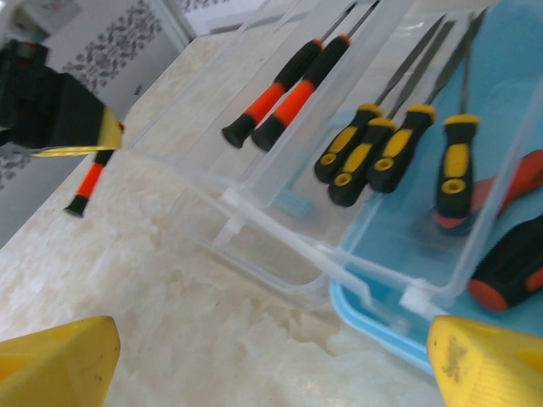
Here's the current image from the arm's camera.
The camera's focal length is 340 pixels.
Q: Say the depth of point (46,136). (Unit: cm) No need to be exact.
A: The camera is 24 cm from point (46,136).
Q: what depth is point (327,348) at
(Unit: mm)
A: 219 mm, roughly.
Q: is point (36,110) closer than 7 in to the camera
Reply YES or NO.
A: NO
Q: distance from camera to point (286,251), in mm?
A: It's roughly 279 mm from the lens.
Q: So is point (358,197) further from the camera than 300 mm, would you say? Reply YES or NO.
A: NO
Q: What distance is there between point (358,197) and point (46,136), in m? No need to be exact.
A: That's roughly 0.22 m.
